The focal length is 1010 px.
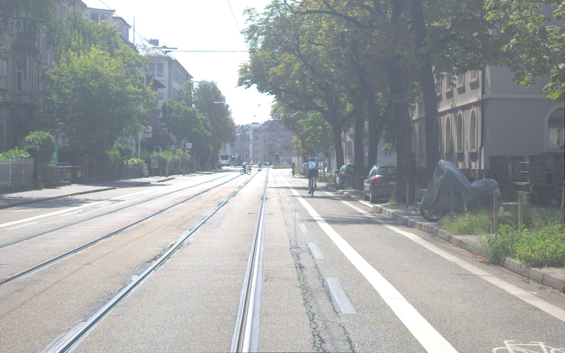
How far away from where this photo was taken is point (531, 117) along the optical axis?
40189mm

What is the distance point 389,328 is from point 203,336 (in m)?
1.84

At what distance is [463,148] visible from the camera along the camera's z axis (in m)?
48.2

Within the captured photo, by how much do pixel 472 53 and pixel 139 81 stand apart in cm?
3666

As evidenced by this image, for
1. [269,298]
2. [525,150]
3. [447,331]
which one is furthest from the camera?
[525,150]

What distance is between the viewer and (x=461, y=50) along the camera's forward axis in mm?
32367

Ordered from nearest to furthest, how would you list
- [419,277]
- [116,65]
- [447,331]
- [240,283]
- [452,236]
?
[447,331] < [240,283] < [419,277] < [452,236] < [116,65]

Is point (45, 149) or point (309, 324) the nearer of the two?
point (309, 324)

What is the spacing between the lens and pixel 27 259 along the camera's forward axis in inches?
610

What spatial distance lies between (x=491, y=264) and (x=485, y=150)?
27.0m

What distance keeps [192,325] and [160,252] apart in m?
7.33

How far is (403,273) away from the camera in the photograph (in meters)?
14.4

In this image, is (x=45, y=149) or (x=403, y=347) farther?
(x=45, y=149)

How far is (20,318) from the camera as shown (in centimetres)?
975

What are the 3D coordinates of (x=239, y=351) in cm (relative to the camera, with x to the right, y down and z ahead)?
(-33, 142, 809)

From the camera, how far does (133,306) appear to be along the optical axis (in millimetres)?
10650

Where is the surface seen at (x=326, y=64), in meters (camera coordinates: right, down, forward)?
(2.30, -5.34, 50.07)

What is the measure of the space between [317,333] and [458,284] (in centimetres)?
471

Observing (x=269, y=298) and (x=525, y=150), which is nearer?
(x=269, y=298)

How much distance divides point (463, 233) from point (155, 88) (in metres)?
52.6

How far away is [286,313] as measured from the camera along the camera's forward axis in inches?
406

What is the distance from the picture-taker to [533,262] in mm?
14433

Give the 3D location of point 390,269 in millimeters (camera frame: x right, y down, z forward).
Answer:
(1620, 1417, 14907)
